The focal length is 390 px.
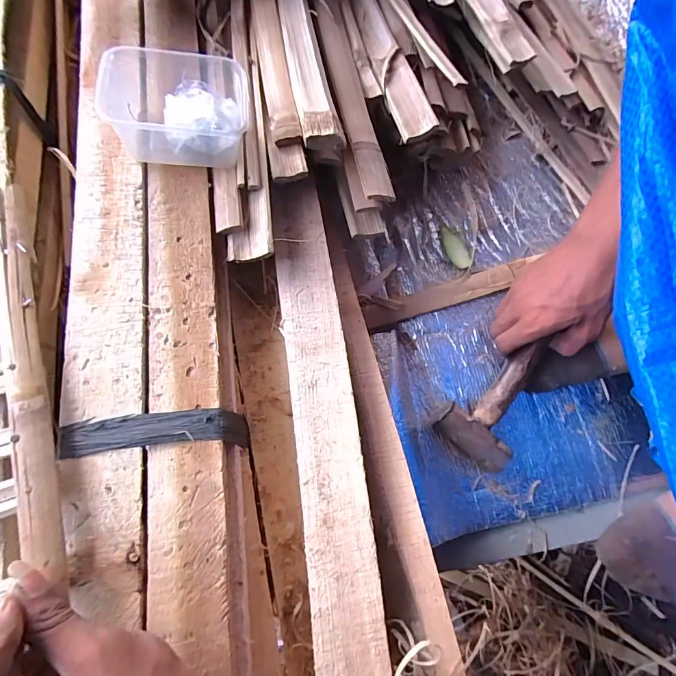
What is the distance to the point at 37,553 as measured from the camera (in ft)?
0.713

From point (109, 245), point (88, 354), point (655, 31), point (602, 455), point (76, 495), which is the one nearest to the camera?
point (655, 31)

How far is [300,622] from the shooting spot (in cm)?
29.1

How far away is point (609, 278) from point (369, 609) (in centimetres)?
32.2

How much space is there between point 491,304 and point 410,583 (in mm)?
307

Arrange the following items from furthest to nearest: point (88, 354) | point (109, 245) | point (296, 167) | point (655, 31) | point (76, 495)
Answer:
1. point (296, 167)
2. point (109, 245)
3. point (88, 354)
4. point (76, 495)
5. point (655, 31)

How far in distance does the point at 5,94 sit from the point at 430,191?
0.435m

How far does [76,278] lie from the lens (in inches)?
11.35

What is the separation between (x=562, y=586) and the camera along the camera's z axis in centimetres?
74.0

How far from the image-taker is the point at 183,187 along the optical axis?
1.090ft

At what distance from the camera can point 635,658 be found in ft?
2.276

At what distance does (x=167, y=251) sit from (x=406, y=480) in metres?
0.266

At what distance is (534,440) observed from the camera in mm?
425

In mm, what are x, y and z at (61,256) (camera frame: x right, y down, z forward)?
(-256, -75, 362)

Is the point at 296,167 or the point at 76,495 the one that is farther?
the point at 296,167

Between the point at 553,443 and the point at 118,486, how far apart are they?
0.412m

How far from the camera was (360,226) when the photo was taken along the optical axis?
15.01 inches

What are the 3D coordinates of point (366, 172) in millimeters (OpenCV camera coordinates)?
(27, -155, 367)

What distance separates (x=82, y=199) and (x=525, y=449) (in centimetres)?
47.8

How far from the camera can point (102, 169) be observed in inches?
12.60

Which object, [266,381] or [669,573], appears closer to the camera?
[266,381]

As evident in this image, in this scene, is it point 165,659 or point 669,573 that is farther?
point 669,573

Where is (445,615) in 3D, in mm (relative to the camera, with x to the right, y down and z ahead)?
(78, 203, 286)
